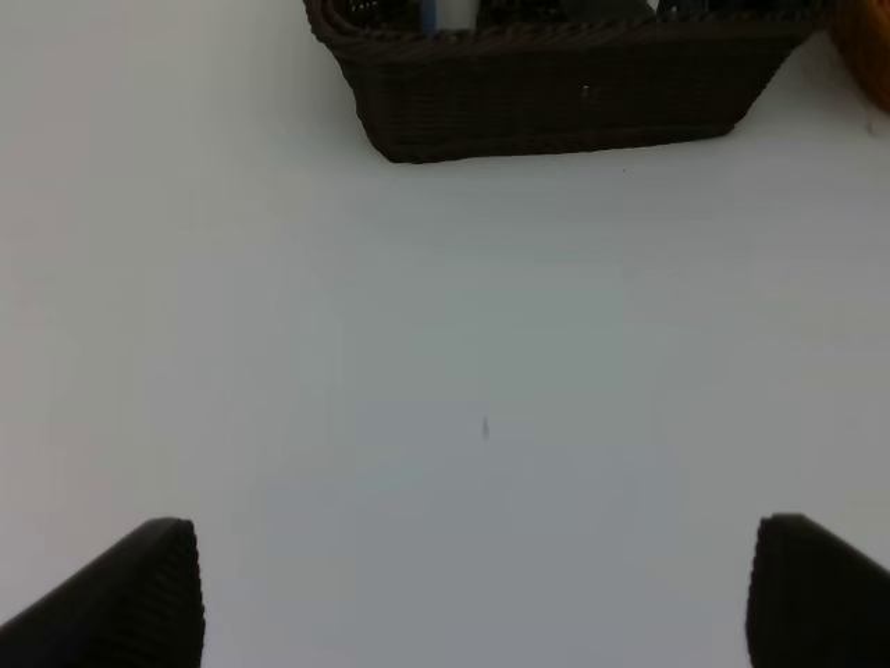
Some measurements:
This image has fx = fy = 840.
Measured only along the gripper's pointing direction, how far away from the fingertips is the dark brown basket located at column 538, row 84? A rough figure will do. 16in.
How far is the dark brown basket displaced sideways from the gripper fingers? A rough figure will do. Right by 2in.
